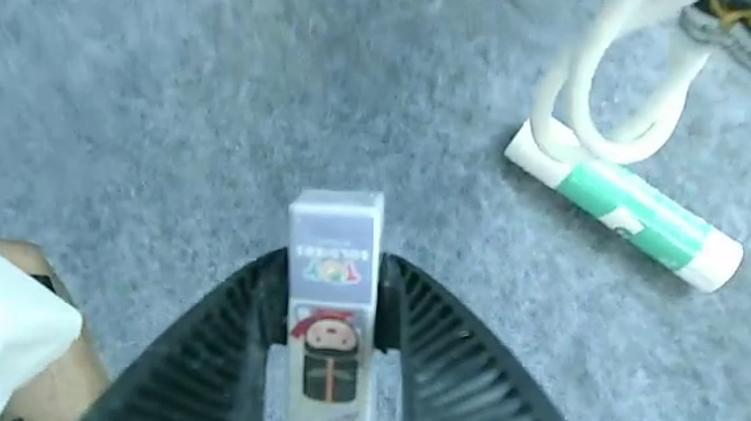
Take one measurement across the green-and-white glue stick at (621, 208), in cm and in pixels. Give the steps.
Real size ≈ 2.0 cm
Edge pixels: (609, 228), (641, 179)
Apparent size = √((641 − 609)² + (228 − 179)²) = 59 px
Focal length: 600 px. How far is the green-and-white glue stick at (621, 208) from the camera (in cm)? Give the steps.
Distance = focal length × real size / apparent size = 600 × 2.0 / 59 = 20.3 cm
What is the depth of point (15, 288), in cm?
15.5
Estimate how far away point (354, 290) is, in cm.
11.1
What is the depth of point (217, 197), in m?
0.220
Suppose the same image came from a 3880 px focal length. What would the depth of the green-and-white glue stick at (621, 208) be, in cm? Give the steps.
Distance = focal length × real size / apparent size = 3880 × 2.0 / 59 = 131.5 cm
